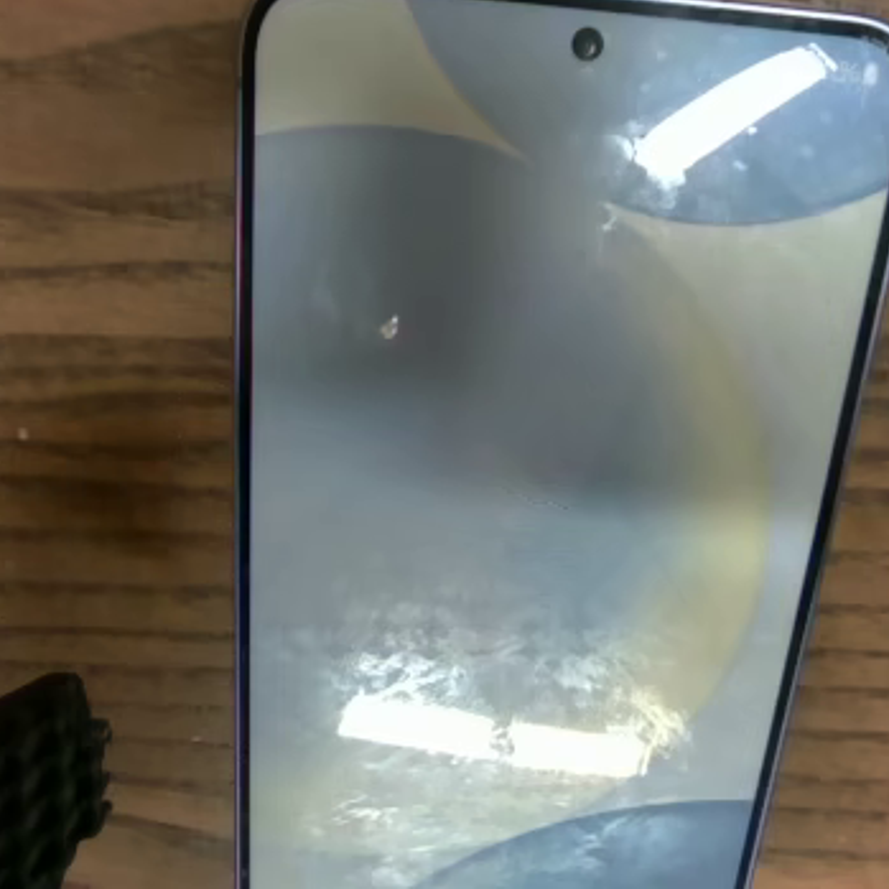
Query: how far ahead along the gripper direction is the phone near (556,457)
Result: 24mm
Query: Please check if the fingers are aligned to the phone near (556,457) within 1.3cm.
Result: No
